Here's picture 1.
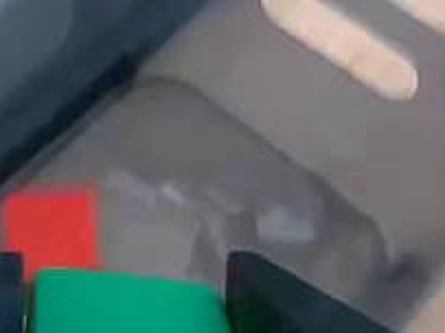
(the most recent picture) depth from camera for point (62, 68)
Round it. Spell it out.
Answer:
twenty-six centimetres
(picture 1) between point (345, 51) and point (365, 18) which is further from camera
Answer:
point (345, 51)
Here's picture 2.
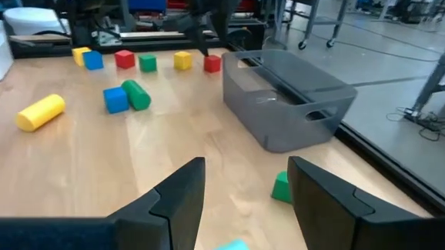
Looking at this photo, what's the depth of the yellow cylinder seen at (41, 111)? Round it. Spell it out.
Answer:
thirty-five centimetres
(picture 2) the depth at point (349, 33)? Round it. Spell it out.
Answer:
four hundred fifty-five centimetres
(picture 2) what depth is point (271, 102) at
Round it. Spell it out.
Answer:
thirty-one centimetres
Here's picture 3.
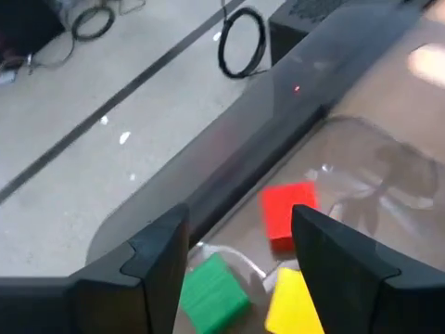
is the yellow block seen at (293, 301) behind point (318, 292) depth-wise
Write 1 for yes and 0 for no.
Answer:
1
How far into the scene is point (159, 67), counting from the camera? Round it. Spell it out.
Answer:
one hundred fifty-five centimetres
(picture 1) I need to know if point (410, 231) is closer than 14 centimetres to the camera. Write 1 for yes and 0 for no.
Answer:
0
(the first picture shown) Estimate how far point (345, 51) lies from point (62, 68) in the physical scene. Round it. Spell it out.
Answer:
twelve centimetres
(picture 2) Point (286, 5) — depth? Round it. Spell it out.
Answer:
four hundred twelve centimetres
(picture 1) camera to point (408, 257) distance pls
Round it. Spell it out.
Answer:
twenty-seven centimetres
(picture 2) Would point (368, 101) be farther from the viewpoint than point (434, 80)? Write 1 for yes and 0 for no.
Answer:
1
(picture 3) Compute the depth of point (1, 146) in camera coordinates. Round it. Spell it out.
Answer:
one hundred fifty-two centimetres
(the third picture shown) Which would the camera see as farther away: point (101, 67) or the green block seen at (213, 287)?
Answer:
point (101, 67)
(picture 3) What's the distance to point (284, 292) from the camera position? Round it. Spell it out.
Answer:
fourteen centimetres
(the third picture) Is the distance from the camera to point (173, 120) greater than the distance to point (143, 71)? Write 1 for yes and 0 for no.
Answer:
0
